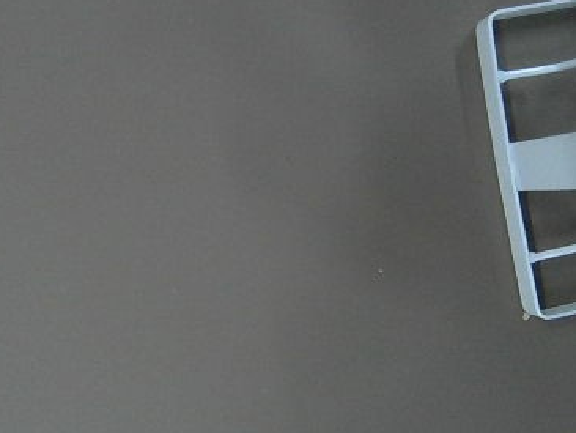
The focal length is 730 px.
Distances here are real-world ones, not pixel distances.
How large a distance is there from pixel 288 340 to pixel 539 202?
0.125m

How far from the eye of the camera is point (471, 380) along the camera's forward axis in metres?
0.332

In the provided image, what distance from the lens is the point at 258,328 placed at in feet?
1.050

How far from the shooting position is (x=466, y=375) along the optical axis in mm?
332

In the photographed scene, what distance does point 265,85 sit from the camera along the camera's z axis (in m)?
0.318

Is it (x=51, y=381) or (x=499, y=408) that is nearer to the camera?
(x=51, y=381)

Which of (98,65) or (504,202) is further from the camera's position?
(504,202)

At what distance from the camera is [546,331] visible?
1.103 ft

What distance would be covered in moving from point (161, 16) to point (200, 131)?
51 millimetres

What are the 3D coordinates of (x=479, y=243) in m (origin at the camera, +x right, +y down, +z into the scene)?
(0.083, 0.012, 0.331)

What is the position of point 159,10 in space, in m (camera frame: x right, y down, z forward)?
(-0.054, -0.087, 0.312)

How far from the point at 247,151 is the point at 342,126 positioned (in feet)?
0.138

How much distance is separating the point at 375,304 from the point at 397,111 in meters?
0.084

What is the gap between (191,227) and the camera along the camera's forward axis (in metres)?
0.315

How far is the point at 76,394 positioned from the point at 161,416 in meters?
0.039

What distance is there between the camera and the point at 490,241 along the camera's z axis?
1.089 ft

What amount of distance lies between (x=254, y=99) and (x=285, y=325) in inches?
3.88

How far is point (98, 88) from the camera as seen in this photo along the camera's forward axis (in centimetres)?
30.9

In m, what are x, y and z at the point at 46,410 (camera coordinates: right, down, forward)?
(-0.106, 0.085, 0.309)

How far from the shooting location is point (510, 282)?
334mm

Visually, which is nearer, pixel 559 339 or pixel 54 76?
pixel 54 76
